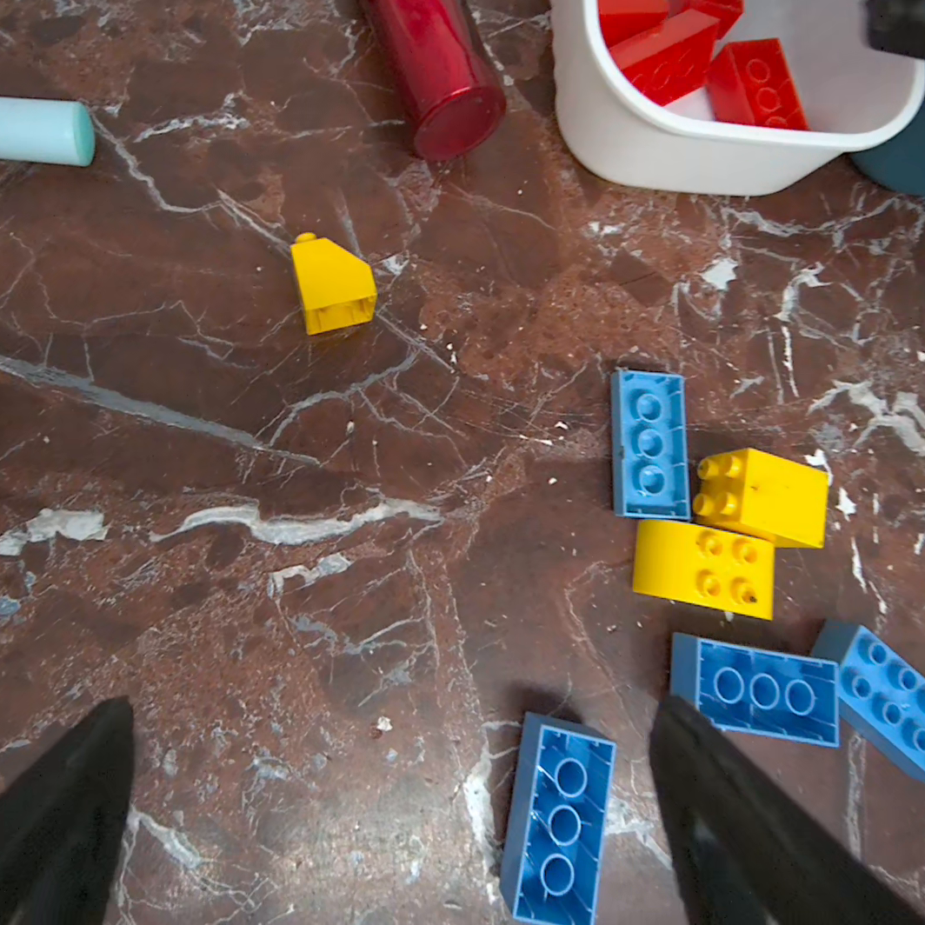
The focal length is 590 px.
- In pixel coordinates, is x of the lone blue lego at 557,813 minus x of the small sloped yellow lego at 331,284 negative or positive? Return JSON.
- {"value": "positive"}
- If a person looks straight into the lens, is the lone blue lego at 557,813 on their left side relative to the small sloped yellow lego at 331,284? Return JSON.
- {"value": "yes"}
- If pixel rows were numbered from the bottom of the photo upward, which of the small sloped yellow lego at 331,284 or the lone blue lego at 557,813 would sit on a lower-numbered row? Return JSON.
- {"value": "the lone blue lego"}
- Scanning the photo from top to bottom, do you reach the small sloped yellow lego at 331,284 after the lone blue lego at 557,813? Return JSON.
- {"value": "no"}
